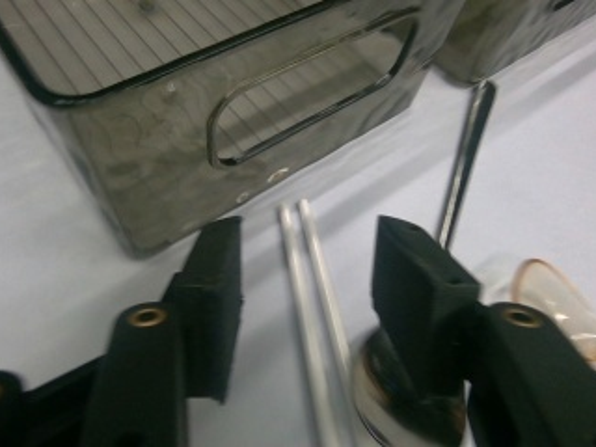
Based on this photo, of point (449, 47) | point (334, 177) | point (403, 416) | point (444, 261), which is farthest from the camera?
point (449, 47)

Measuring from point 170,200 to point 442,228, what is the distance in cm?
10.9

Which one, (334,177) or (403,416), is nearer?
(403,416)

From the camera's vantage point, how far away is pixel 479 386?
70 mm

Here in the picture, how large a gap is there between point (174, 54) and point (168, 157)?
0.112 meters

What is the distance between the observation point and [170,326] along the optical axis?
6.5 cm

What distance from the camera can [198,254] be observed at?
0.272ft

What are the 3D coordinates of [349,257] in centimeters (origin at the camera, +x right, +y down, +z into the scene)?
(1.9, 1.3, 15.7)

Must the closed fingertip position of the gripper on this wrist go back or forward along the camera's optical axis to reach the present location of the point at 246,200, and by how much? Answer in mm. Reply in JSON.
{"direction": "forward", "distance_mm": 47}

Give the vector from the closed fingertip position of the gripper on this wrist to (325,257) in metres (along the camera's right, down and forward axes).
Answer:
(0.008, 0.006, 0.041)

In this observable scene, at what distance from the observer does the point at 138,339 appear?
0.061 metres

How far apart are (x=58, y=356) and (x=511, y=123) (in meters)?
0.219

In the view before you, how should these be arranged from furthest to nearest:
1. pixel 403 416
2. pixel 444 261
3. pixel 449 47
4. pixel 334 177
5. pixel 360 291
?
pixel 449 47
pixel 334 177
pixel 360 291
pixel 403 416
pixel 444 261

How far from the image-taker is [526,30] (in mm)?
200

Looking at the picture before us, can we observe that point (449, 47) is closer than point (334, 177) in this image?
No

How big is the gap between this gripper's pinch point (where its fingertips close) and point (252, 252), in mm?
43

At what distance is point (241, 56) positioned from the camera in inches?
3.79

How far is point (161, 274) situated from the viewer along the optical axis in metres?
0.142

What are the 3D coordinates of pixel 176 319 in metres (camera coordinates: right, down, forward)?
(-0.021, 0.016, 0.067)

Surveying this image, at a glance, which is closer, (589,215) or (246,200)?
(246,200)

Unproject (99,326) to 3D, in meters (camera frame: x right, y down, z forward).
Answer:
(-0.066, 0.035, 0.130)

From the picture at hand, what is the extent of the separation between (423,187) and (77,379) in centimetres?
15.2

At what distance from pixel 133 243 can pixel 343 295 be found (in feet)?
0.251

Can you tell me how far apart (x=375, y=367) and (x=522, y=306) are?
0.061m

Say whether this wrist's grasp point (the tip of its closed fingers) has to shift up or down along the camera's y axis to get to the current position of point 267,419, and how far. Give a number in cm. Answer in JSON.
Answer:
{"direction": "down", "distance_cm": 5.4}

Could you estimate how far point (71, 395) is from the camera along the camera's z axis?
6.1 cm

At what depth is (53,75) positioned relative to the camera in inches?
7.01
